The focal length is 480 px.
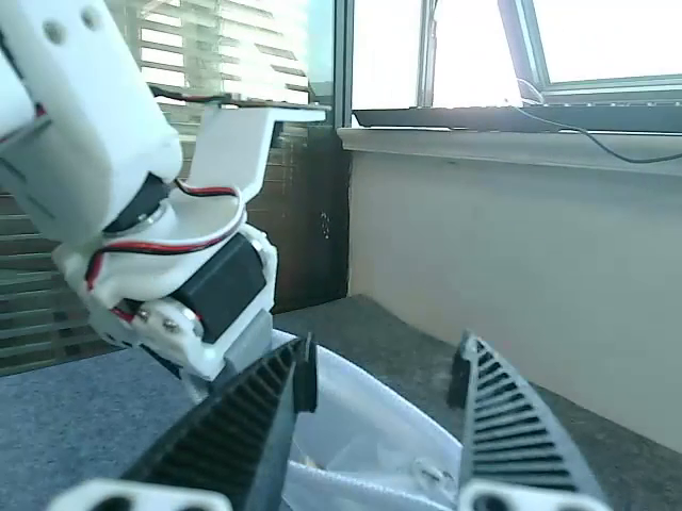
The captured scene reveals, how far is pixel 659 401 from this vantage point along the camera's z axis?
438 millimetres

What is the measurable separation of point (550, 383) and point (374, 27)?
0.581 m

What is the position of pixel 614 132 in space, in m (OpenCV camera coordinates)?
(0.215, -0.102, 0.400)

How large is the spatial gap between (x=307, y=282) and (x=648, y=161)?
21.01 inches

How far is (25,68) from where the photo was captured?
0.117 metres

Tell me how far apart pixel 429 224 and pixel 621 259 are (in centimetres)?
23.4

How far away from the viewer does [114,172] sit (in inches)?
5.17

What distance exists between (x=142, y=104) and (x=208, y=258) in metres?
0.052

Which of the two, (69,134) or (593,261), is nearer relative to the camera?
(69,134)

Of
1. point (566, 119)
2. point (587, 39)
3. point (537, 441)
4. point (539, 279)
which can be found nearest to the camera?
point (537, 441)

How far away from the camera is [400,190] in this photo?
25.72 inches

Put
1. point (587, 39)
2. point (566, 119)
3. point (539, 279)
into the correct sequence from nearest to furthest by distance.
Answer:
point (566, 119) < point (539, 279) < point (587, 39)

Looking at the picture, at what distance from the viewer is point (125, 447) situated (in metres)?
0.419

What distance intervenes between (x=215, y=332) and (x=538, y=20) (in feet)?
2.900

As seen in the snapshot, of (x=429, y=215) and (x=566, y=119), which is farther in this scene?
(x=429, y=215)

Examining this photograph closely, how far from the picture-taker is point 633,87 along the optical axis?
2.510 ft

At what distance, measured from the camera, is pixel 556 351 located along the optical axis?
0.508 m

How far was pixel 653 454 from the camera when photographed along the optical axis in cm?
44.0

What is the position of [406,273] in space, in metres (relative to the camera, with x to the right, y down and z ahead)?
(0.072, 0.024, 0.668)

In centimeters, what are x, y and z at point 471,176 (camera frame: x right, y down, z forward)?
(13.6, -9.3, 55.9)

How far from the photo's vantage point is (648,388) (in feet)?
1.451

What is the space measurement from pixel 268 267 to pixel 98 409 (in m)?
0.389

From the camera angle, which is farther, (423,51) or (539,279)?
(423,51)
